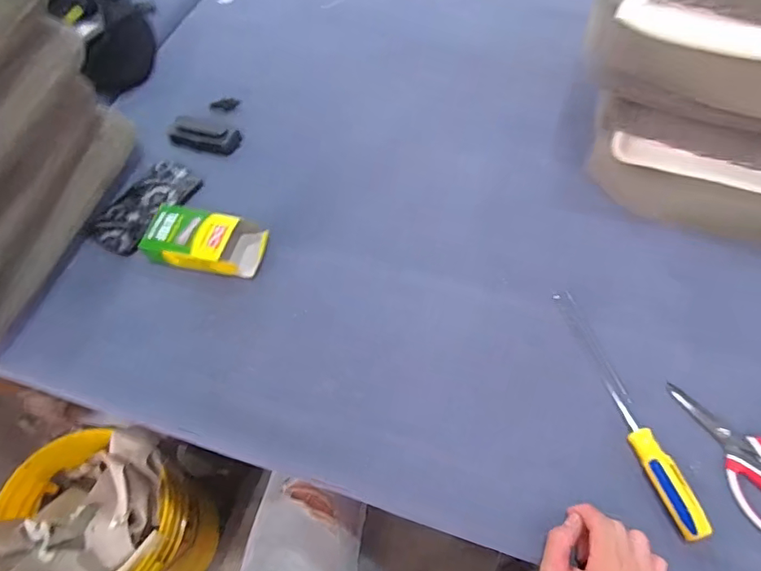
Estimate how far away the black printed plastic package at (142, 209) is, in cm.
69.1
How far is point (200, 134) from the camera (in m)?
0.74
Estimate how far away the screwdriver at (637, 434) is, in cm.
54.7
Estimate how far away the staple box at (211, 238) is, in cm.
64.9
